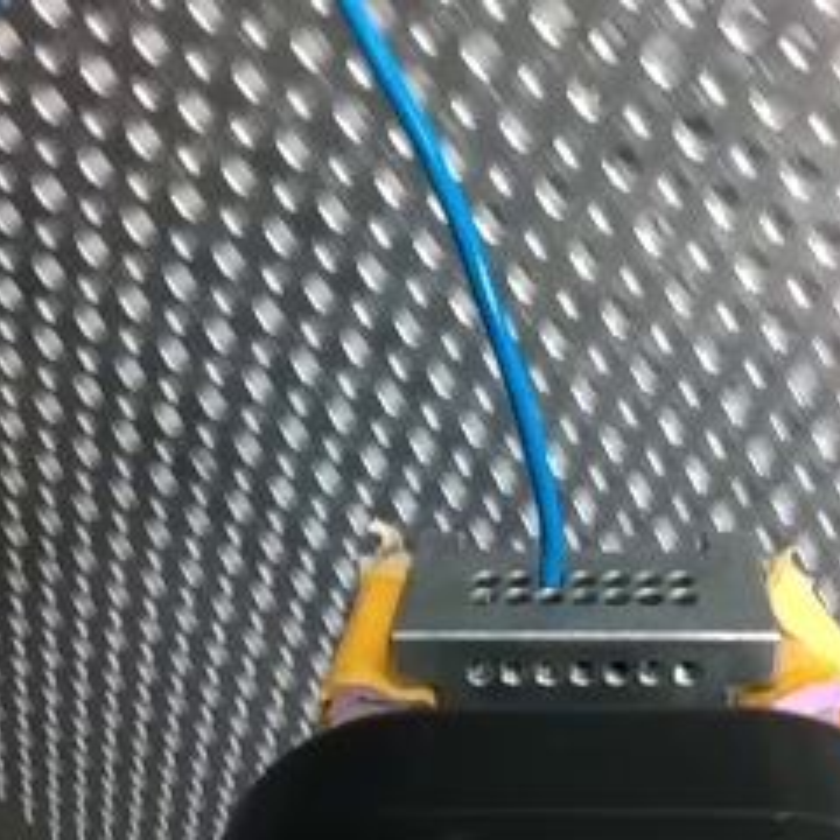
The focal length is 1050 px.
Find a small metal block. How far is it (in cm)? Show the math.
Position in the image: (649, 635)
Endpoints: (397, 621), (771, 621)
Size in pixels = 771 - 397 = 374 px
Physical size ≈ 3.9 cm
Depth = focal length · physical size / size in pixels = 1050 · 3.9 / 374 = 10.9 cm
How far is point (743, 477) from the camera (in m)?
0.32
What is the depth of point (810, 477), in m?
0.32
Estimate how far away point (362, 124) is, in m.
0.28
